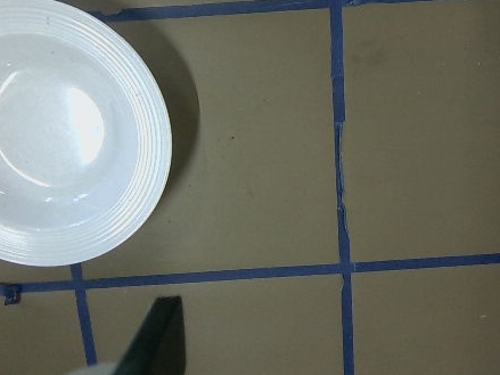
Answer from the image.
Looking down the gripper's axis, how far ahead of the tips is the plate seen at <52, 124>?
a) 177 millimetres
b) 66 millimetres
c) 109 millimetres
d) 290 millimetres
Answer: d)
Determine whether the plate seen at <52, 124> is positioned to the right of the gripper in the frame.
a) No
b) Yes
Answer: a)
